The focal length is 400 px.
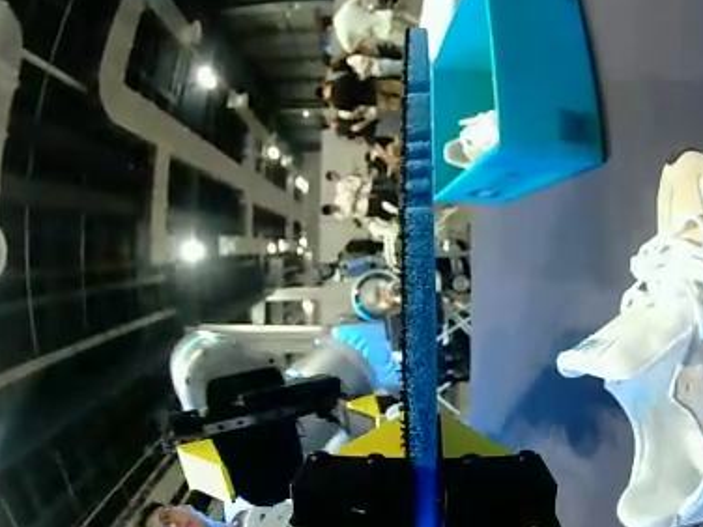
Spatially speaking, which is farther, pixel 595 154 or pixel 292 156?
pixel 292 156

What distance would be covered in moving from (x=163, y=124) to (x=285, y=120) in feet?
8.550

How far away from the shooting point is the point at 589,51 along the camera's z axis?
0.383 m

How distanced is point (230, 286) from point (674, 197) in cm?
777.7

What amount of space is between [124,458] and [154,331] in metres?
2.295

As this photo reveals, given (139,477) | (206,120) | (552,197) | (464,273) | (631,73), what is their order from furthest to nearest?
1. (206,120)
2. (139,477)
3. (464,273)
4. (552,197)
5. (631,73)

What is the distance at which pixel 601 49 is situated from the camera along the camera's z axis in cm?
36.0

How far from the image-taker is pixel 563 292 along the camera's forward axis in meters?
0.496

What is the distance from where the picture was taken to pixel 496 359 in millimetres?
776

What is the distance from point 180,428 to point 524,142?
415mm

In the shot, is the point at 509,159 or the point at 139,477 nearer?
the point at 509,159

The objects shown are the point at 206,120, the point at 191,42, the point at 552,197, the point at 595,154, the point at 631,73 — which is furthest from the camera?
the point at 206,120

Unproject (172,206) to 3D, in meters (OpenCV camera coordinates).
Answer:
(-3.274, -1.016, 6.587)

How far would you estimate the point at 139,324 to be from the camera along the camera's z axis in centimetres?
593.9

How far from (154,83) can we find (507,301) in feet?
23.577

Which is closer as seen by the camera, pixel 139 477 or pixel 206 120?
pixel 139 477

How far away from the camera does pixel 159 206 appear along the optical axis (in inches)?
248.52

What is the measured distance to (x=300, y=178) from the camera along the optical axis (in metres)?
7.811

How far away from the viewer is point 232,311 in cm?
749.0

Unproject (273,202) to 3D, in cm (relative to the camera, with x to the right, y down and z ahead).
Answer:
(-161.3, -123.2, 792.5)

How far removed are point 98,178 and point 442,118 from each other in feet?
19.982

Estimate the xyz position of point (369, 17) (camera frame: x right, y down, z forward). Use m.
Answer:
(0.081, -2.808, 3.887)

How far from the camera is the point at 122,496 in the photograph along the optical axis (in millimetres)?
4999
